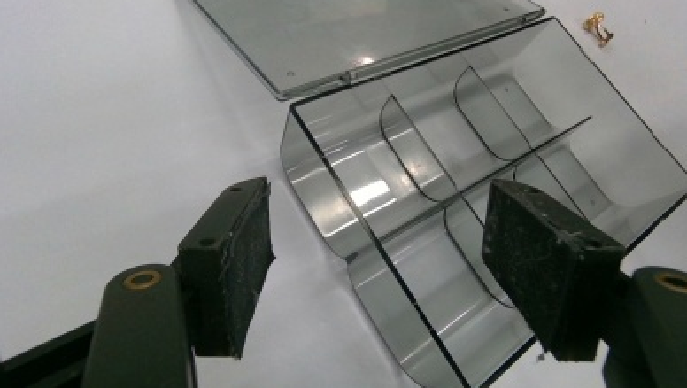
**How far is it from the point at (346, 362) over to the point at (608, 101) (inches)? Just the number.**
8.0

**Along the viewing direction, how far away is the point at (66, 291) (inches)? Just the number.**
5.5

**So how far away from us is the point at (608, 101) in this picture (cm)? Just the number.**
21.9

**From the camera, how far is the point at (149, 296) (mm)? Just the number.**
64

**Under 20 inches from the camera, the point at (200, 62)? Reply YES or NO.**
YES

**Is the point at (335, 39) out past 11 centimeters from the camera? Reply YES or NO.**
YES

